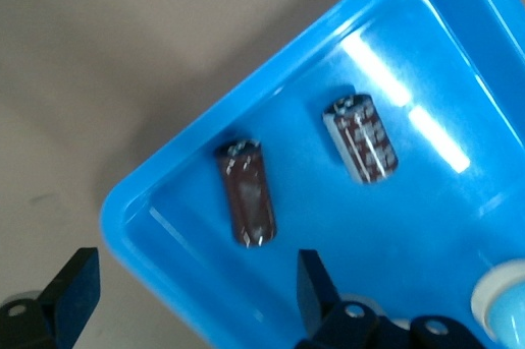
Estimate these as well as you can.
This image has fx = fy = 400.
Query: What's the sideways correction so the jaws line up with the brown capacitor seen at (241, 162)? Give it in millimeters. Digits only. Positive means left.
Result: -21
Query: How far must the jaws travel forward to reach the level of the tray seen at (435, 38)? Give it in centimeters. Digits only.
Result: 7.1
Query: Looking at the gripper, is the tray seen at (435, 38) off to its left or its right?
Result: right
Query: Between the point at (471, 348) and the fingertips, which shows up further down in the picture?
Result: the point at (471, 348)
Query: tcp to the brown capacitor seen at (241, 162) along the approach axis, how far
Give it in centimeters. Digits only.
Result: 6.3
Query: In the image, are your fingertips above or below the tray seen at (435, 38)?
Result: below
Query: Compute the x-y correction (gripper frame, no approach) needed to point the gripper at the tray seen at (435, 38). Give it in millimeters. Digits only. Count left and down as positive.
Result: -133, -107
